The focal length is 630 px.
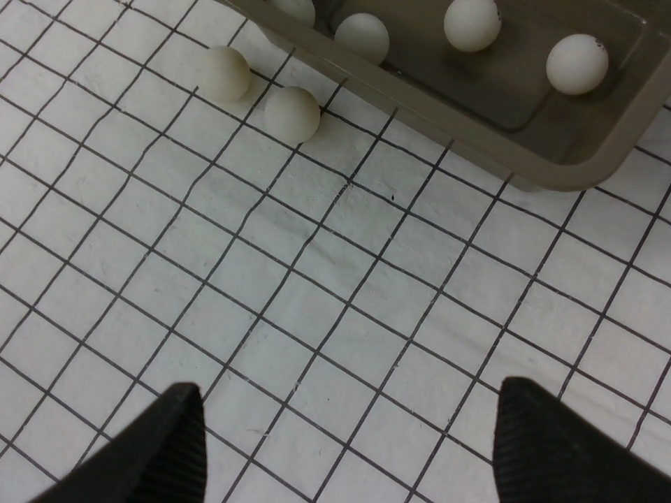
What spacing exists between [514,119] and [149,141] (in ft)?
0.881

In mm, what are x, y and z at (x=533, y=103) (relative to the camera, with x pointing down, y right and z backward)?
(-108, 143, -465)

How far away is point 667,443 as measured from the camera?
384 mm

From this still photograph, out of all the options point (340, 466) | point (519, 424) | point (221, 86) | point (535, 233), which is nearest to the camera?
point (519, 424)

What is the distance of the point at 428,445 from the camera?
15.58 inches

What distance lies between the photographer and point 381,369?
1.351 feet

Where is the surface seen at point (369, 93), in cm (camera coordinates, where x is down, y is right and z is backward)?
(-11.4, 2.4, -46.0)

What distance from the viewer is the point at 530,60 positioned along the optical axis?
1.557ft

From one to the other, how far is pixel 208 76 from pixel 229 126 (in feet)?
0.124

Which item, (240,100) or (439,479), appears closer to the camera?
(439,479)

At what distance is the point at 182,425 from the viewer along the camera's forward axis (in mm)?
102

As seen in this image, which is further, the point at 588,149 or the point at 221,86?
the point at 221,86

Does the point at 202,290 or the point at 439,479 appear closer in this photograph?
the point at 439,479

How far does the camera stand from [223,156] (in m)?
0.469

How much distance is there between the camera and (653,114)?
355 mm

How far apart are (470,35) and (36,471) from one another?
1.376ft

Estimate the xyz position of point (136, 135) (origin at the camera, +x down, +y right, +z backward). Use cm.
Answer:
(-8.7, -15.0, -47.9)

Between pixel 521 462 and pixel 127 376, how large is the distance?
367 mm

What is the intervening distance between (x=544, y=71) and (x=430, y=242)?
0.157 m

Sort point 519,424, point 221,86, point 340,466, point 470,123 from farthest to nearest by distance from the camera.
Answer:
point 221,86, point 340,466, point 470,123, point 519,424

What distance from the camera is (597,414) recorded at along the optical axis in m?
0.393

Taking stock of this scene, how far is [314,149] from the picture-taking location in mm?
465

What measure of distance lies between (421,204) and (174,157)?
7.30 inches
